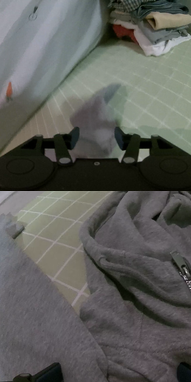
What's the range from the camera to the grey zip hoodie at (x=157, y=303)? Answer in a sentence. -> Measured from the camera, the grey zip hoodie at (x=157, y=303) is 135 millimetres away.
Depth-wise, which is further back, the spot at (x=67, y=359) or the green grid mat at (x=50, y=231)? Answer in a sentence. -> Given the spot at (x=67, y=359) and the green grid mat at (x=50, y=231), the farther one from the lens is the green grid mat at (x=50, y=231).
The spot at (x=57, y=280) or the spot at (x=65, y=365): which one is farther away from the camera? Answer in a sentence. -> From the camera's viewpoint, the farther of the spot at (x=57, y=280) and the spot at (x=65, y=365) is the spot at (x=57, y=280).
